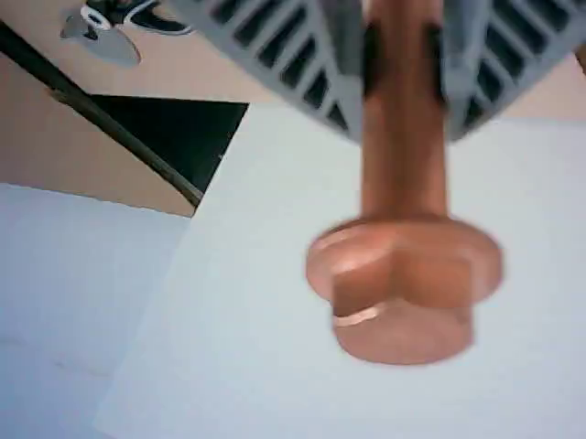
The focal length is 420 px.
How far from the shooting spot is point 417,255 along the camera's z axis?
8.0 cm

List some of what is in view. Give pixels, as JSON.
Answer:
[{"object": "copper-coloured flanged bolt", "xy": [403, 274]}]
